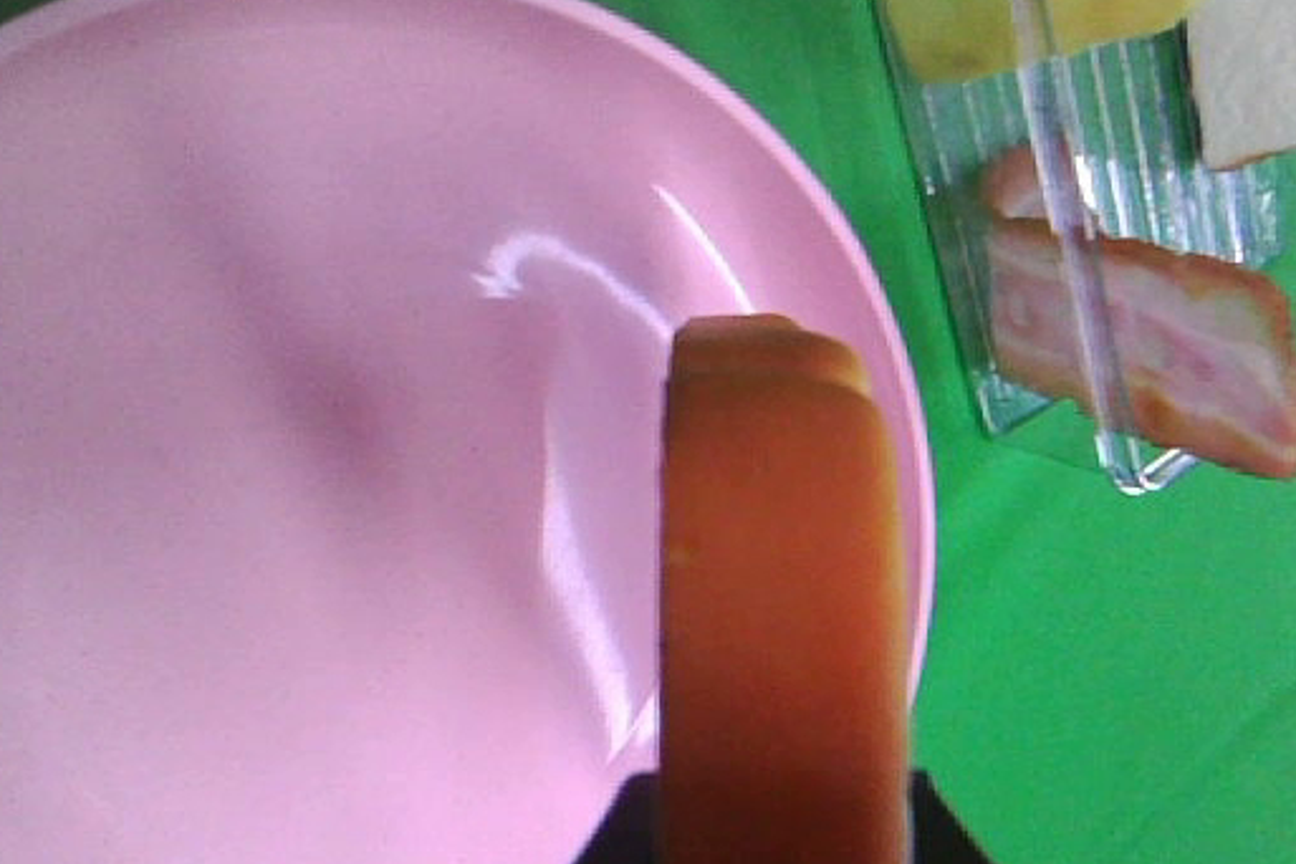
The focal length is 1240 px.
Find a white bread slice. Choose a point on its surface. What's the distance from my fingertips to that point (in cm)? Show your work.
Where the fingertips would meet: pixel (764, 861), depth ≈ 12.1 cm
White bread slice: pixel (784, 829), depth ≈ 8.6 cm
Forward = object depth - fingertip depth = 8.6 - 12.1 = -3.5 cm
Right of the fingertips ≈ 0.1 cm
Down from the fingertips ≈ -1.1 cm
Distance = √(forward² + right² + down²) = √((-3.5)² + 0.1² + (-1.1)²) = 3.7 cm
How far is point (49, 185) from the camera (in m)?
0.175
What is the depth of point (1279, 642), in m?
0.408
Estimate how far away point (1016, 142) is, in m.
0.272
